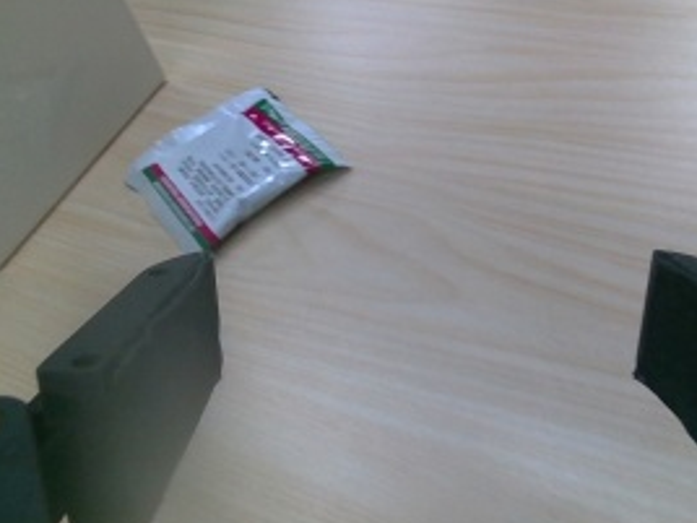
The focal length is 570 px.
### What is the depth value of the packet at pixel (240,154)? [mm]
Around 236mm.

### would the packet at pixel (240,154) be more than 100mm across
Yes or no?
No.

